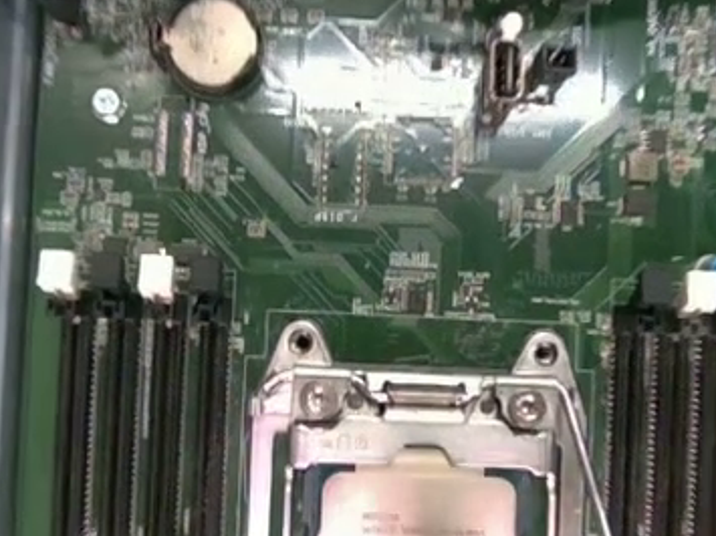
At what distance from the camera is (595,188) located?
18.7cm

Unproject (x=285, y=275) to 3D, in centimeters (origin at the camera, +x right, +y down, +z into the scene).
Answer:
(-1.7, 0.2, 18.5)

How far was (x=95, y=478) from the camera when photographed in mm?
177

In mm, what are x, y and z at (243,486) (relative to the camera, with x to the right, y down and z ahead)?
(-26, 49, 178)

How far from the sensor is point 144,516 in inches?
6.97

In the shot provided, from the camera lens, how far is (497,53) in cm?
17.8

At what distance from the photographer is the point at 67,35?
19.0 centimetres

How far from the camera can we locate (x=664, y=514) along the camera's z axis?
0.580 ft

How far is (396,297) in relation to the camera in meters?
0.185

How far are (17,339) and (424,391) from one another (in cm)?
9.2

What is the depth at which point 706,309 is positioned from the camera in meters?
0.167

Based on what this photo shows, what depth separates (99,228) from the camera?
0.186 meters

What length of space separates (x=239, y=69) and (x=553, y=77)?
0.071m

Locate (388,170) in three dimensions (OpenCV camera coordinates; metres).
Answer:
(0.007, -0.022, 0.188)

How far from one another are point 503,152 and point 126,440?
0.108 meters

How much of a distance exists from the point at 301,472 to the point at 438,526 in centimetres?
3.3

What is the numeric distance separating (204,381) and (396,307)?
0.153 ft

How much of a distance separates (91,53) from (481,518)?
0.138 metres
